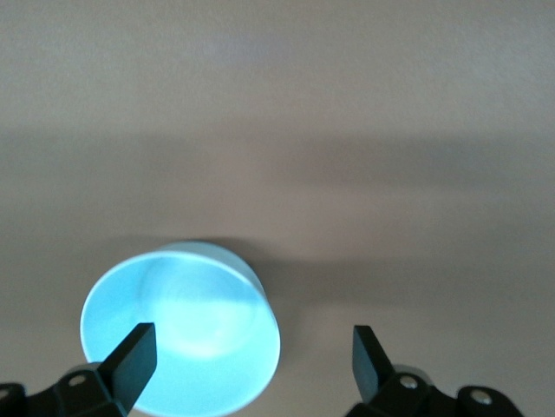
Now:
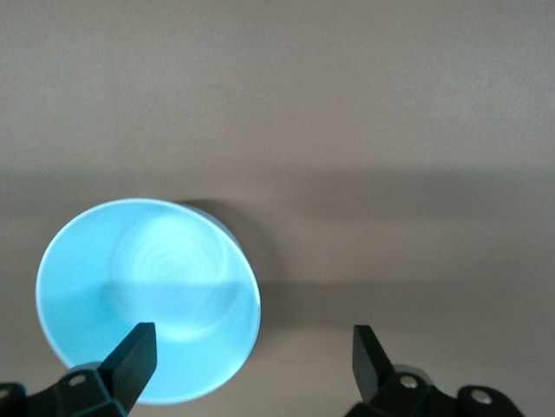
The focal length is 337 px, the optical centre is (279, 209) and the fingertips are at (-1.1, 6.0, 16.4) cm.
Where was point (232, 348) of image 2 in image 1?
[259, 363]
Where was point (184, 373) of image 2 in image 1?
[216, 388]
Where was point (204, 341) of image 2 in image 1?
[232, 357]
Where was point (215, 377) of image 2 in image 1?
[247, 390]
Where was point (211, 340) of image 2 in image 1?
[238, 356]
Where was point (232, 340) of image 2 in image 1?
[258, 358]
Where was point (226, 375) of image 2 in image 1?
[257, 389]
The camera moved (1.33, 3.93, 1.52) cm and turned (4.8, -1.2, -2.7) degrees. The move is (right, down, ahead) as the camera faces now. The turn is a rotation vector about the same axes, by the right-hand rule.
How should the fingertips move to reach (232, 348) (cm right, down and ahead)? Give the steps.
Same point in image 1: (259, 363)
Lens distortion: small
Without the rotation = (259, 363) rotated by (-4.8, 1.2, 2.7) degrees = (257, 397)
Shift in y = 397 - 348 = 49 px
Pixels from centre = 397 - 209 = 188 px
Depth = (focal length * move down - pixels from centre * move ahead) / shift = (337 * 3.93 - 188 * 1.52) / 49 = (1324.41 - 285.76) / 49 = 1038.65 / 49 = 21.2 cm
Right of the camera = (x - centre x) * depth / focal length = (232 - 279) * 21.2 / 337 = -3.0 cm
Down from the camera = (y - centre y) * depth / focal length = (348 - 209) * 21.2 / 337 = 8.7 cm
From the fingertips = (right, down, depth) - fingertips = (-3.0, 8.7, 21.2) - (-1.1, 6.0, 16.4) = (-1.9, 2.7, 4.8) cm
Between the fingers? no
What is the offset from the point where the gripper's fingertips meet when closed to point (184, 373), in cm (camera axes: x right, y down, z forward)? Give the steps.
Same point in image 1: (216, 388)
Lens distortion: small
Without the rotation = (216, 388) rotated by (-4.8, 1.2, 2.7) degrees = (211, 422)
Shift in y = 422 - 373 = 49 px
Pixels from centre = 422 - 209 = 213 px
Depth = (focal length * move down - pixels from centre * move ahead) / shift = (337 * 3.93 - 213 * 1.52) / 49 = (1324.41 - 323.76) / 49 = 1000.65 / 49 = 20.4 cm
Right of the camera = (x - centre x) * depth / focal length = (184 - 279) * 20.4 / 337 = -5.8 cm
Down from the camera = (y - centre y) * depth / focal length = (373 - 209) * 20.4 / 337 = 9.9 cm
From the fingertips = (right, down, depth) - fingertips = (-5.8, 9.9, 20.4) - (-1.1, 6.0, 16.4) = (-4.7, 3.9, 4.0) cm
Between the fingers? no
